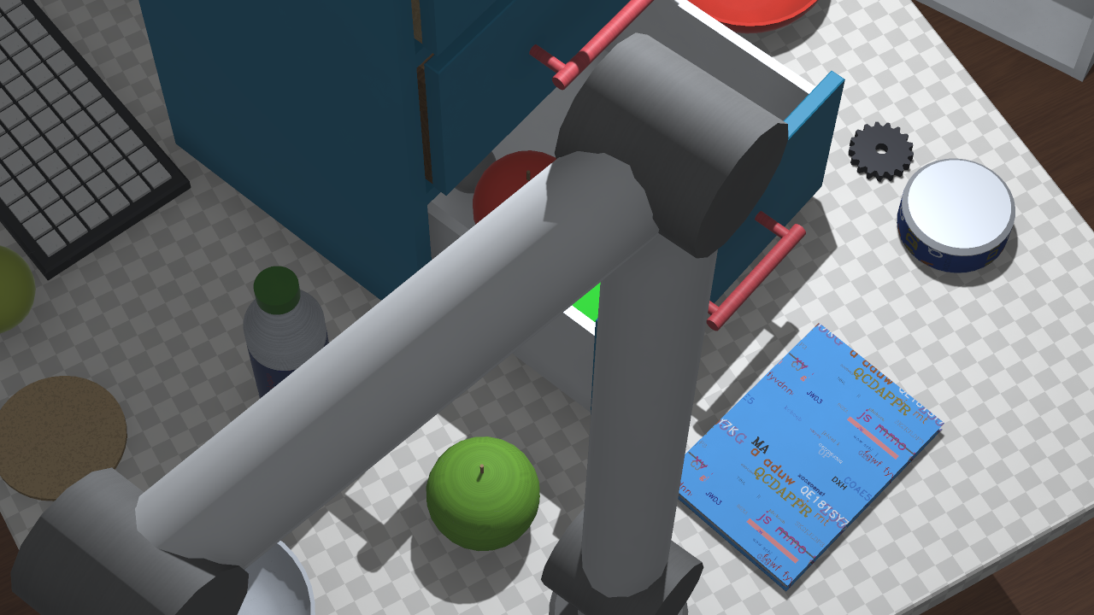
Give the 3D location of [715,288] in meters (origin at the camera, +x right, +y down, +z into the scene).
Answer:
(0.123, -0.014, 1.633)

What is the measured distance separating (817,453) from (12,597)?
47.51 inches

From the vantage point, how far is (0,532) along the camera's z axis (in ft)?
8.29

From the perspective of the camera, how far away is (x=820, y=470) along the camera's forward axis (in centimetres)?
159.7

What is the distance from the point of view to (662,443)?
123.0cm

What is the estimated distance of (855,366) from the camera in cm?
163.6

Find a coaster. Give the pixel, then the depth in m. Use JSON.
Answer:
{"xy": [59, 435], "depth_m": 1.614}

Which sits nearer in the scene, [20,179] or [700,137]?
[700,137]

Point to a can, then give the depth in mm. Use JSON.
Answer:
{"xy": [955, 215], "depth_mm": 1670}

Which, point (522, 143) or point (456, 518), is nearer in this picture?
point (456, 518)

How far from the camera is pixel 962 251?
1.66 meters

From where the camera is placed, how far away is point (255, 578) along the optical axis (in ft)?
5.11

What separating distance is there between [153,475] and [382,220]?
0.823 ft

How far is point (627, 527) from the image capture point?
4.349ft

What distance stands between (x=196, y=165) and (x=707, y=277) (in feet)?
2.42

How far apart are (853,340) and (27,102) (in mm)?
659

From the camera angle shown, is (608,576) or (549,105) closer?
(608,576)

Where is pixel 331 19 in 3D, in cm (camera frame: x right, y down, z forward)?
(-13.2, -17.7, 137.4)

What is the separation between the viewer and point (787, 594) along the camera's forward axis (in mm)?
1564
